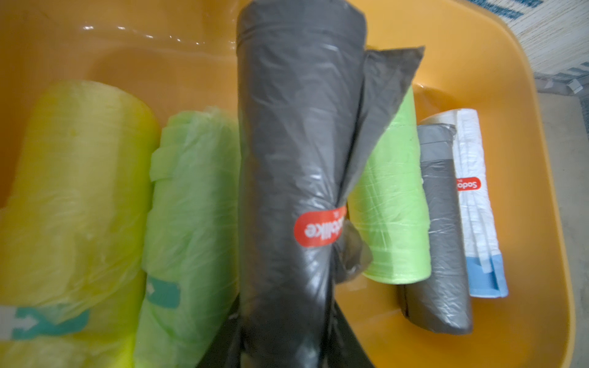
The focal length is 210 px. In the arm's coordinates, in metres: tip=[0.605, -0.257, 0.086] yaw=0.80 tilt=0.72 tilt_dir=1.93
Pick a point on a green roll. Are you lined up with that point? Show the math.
Green roll: at (387, 203)
Spot straight below the gripper: (285, 294)
Error right in the picture: about 0.068 m
Error up in the picture: about 0.041 m
Picture right, in the arm's axes = (cos(yaw), sin(yaw)) = (cos(0.80), sin(0.80)) = (0.697, 0.717)
Picture up, in the arm's axes = (-sin(yaw), cos(yaw)) = (-0.717, 0.697)
Move = error right * picture right + error up * picture up = 0.068 * (0.697, 0.717) + 0.041 * (-0.717, 0.697) = (0.018, 0.077) m
Goal = tip + move = (0.605, -0.257) + (0.018, 0.077) = (0.623, -0.180) m
Distance to move = sqrt(0.018^2 + 0.077^2) = 0.079 m
Lined up (within 0.02 m)? 0.079 >= 0.02, so no
